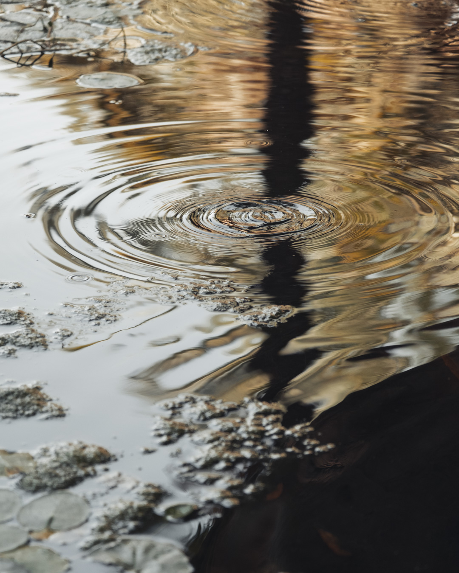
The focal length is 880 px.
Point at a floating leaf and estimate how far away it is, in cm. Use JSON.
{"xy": [54, 512], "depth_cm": 110.6}
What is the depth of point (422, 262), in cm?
162.6
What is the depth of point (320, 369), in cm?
134.6
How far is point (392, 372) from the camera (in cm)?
133.7
